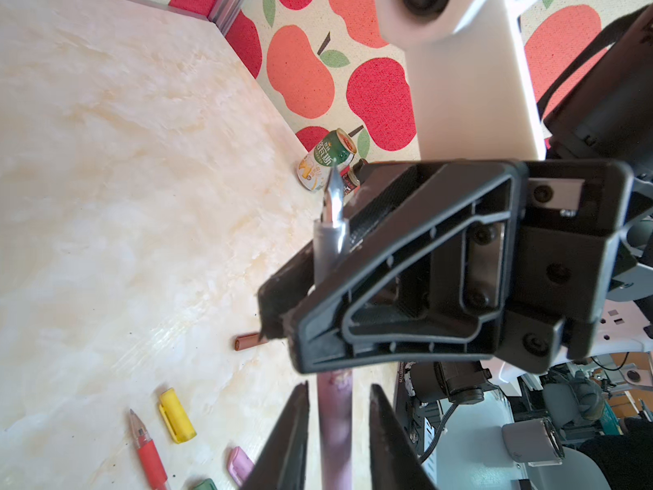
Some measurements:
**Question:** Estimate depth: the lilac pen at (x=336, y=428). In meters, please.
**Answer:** 0.096 meters.

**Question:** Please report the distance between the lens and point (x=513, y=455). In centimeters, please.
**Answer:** 69.6 centimeters.

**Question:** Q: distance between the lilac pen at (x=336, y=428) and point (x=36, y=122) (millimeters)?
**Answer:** 353 millimeters.

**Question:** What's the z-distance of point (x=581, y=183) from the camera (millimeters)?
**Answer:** 84 millimeters.

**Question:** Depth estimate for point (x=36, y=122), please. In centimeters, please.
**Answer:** 25.8 centimeters.

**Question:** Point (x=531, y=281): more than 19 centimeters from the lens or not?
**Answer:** Nope.

